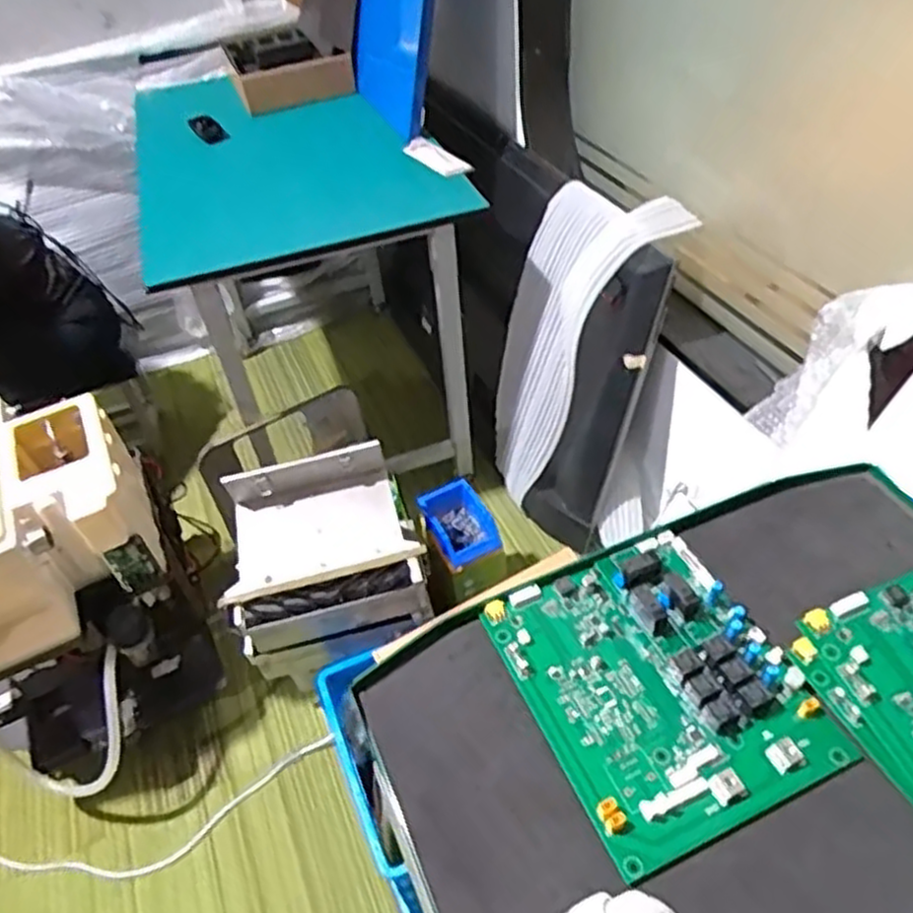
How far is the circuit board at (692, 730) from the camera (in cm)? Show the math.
Edges: (600, 559), (746, 823)
True span ≈ 20.7 cm
Span in the image = sqrt((746 - 600)^2 + (823 - 559)^2) = 302 px
Focal length ≈ 750 px
Depth = focal length * true span / span in the image = 750 * 20.7 / 302 = 51.4 cm
